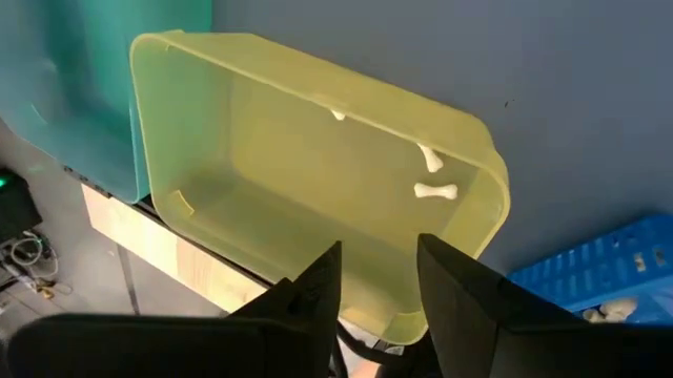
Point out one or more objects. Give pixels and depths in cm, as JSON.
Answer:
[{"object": "blue basket", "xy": [589, 277], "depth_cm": 16.2}]

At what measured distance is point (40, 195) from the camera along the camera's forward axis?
8.003 ft

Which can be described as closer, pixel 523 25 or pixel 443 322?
pixel 443 322

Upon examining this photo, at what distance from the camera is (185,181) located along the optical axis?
234mm

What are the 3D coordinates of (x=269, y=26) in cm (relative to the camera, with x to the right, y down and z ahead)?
(-4.1, -9.7, 19.7)

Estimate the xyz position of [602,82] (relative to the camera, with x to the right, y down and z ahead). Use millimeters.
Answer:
(116, -49, 149)

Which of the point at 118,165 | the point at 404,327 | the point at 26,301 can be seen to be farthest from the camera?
the point at 26,301

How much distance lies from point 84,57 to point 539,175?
333mm

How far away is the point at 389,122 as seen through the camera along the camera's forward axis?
0.437ft

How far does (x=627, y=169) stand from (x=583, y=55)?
0.200ft

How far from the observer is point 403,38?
0.563 ft

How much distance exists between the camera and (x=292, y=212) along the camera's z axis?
25.7cm

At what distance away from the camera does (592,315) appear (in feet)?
0.649

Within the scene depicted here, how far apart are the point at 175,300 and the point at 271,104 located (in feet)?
8.680

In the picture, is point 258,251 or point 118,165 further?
point 118,165

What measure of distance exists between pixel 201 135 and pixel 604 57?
224 mm

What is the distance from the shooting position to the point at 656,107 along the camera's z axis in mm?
146

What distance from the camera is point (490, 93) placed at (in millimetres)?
169
